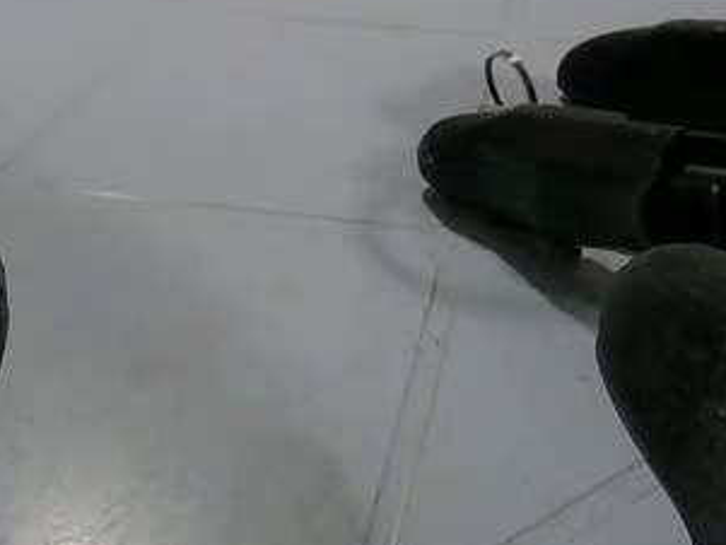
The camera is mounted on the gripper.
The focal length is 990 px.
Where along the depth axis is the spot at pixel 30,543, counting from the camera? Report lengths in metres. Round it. It's roughly 0.15 m from the lens.
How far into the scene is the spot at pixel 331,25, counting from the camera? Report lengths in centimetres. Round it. Maybe 31 cm.
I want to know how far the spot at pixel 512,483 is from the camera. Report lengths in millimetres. Roughly 169 mm from the viewpoint.
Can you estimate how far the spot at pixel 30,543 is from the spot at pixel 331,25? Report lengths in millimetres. I'd say 204 mm.
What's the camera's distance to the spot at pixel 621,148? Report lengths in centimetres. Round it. About 21 cm from the camera.
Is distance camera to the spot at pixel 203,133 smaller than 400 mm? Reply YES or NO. YES
